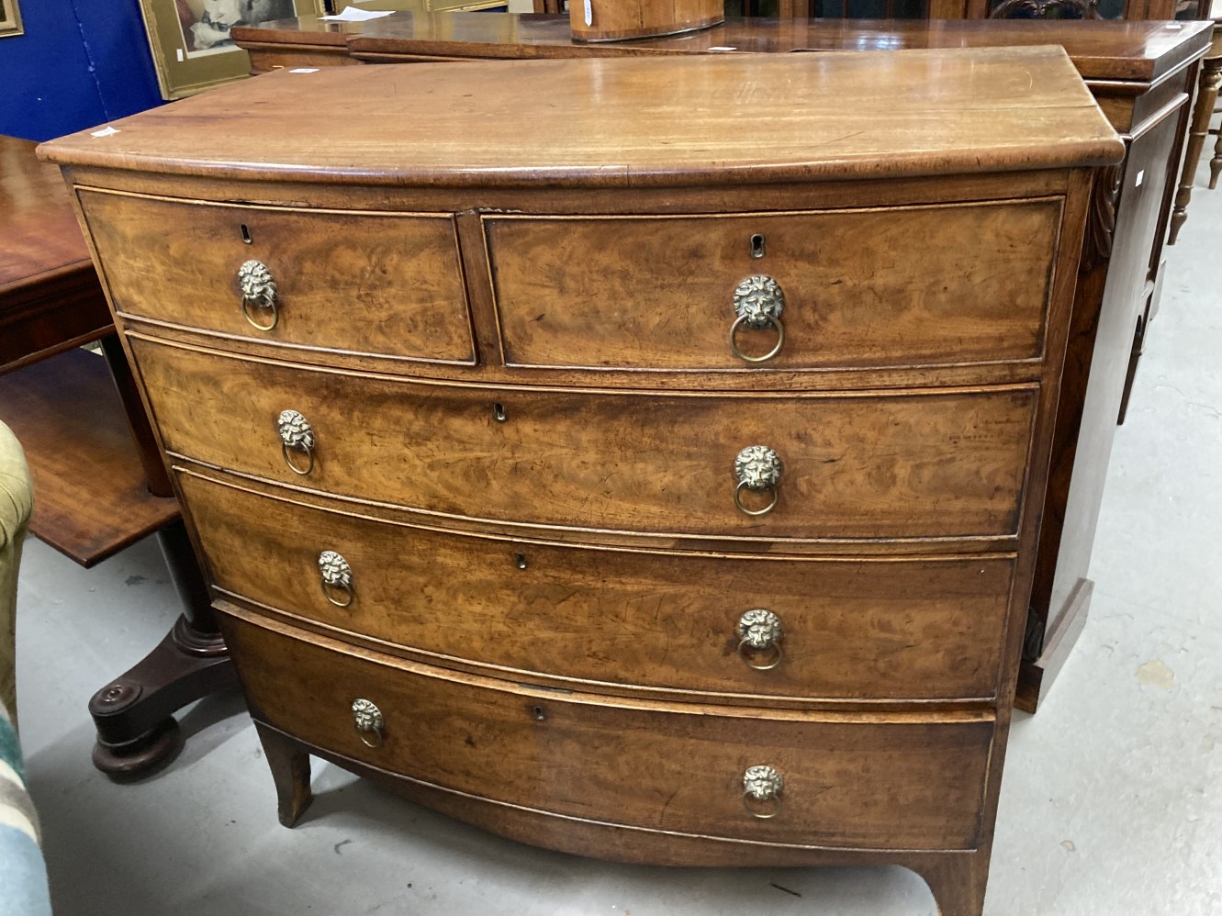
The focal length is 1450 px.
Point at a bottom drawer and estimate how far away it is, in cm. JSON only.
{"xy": [627, 748], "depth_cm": 173.3}
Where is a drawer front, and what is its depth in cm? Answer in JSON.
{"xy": [609, 449], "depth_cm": 153.2}
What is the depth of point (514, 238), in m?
1.439
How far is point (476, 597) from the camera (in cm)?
168.9
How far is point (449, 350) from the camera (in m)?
1.518
